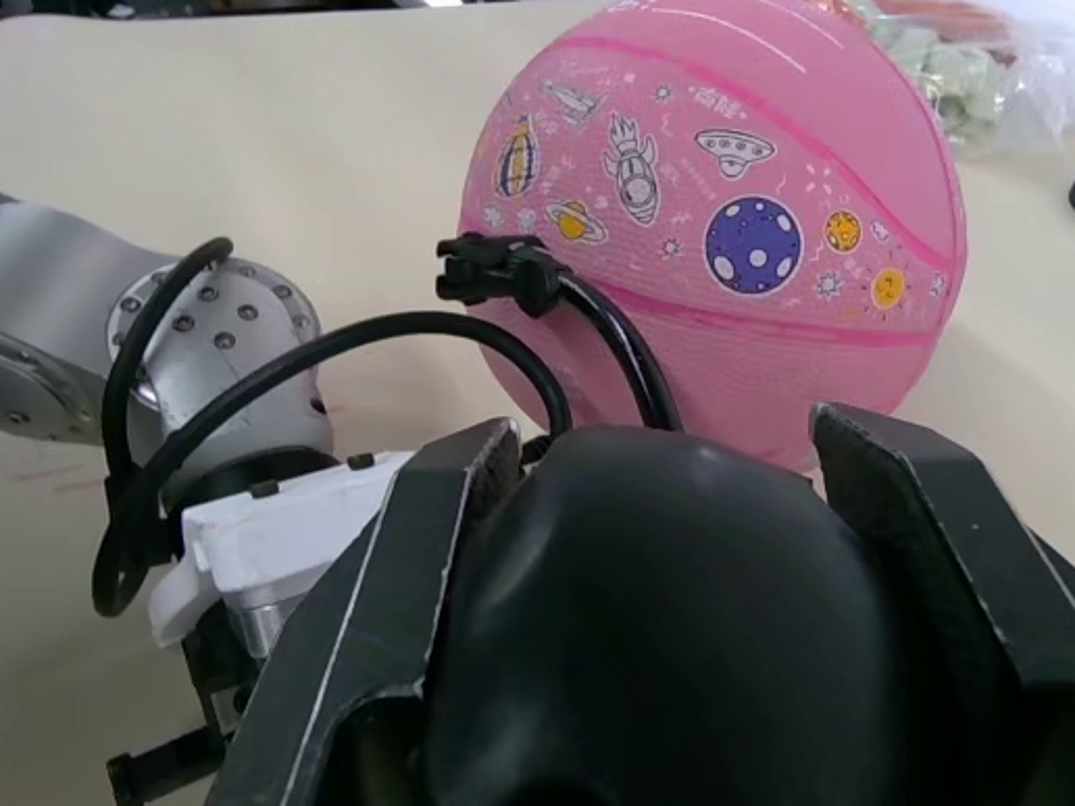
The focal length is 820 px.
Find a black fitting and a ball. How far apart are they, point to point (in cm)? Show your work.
Black fitting: at (498, 271), depth ≈ 20.5 cm
Ball: at (721, 240), depth ≈ 21.5 cm
Gap in the image plane ≈ 5.9 cm
Depth gap = 21.5 - 20.5 = 1.0 cm
Straight-line distance = √(gap in the image plane² + depth gap²) = √(5.9² + 1.0²) = 6.0 cm
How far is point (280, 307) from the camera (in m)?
0.245
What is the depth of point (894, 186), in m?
0.227
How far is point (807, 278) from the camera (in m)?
0.218
